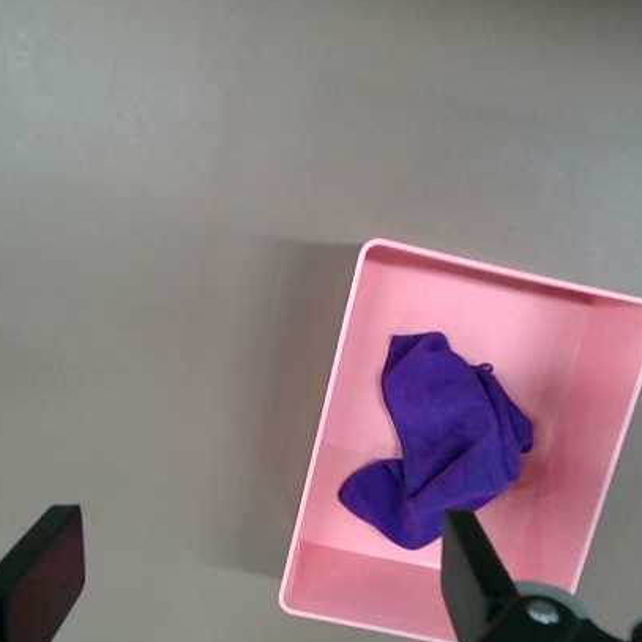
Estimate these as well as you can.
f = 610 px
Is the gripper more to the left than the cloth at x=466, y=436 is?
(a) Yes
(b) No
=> a
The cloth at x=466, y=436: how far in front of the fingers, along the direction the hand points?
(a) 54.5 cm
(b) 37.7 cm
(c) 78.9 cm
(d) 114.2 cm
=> b
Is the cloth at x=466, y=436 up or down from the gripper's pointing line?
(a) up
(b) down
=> b
